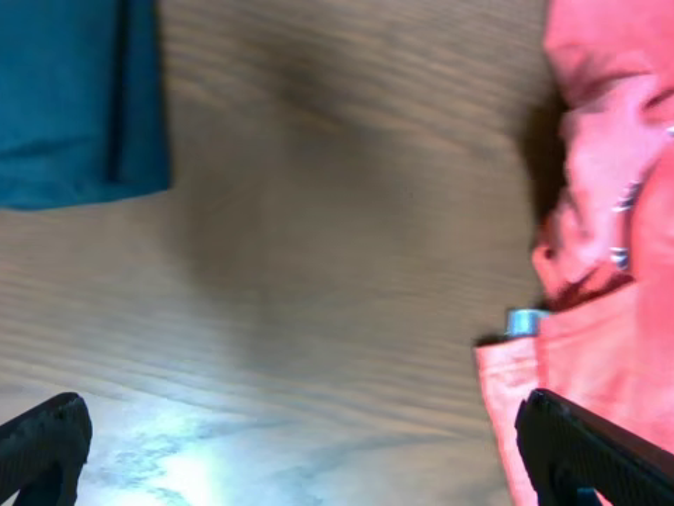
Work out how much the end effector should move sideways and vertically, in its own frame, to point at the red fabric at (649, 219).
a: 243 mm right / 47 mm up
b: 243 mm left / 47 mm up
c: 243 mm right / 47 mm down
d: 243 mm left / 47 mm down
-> c
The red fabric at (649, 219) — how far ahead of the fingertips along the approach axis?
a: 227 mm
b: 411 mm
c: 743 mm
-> a
